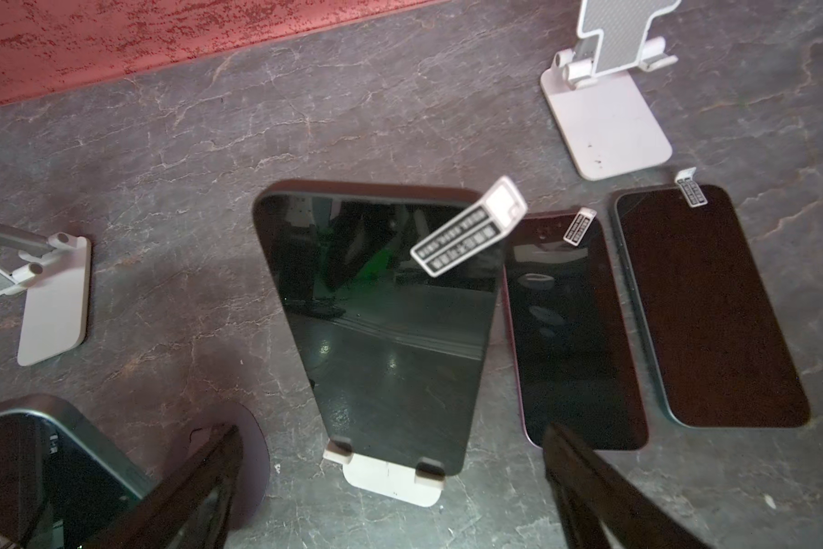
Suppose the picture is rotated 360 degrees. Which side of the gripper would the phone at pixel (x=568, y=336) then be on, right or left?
right
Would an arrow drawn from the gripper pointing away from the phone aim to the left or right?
left
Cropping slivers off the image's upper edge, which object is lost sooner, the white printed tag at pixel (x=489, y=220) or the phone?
the white printed tag
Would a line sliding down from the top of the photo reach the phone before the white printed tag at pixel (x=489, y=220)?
no
